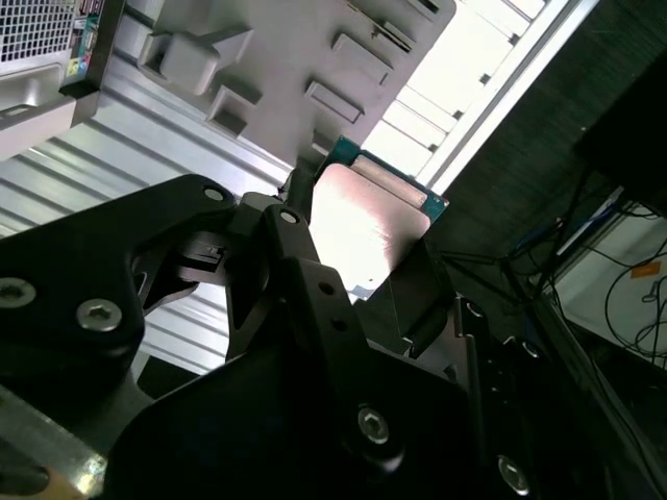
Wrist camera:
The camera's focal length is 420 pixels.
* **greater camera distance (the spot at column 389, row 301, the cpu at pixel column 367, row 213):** the spot at column 389, row 301
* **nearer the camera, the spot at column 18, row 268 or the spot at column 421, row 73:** the spot at column 18, row 268
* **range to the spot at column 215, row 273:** 10.5 cm
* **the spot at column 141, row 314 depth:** 6.6 cm
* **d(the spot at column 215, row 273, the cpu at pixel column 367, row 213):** 5.9 cm
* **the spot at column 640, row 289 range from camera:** 135.5 cm
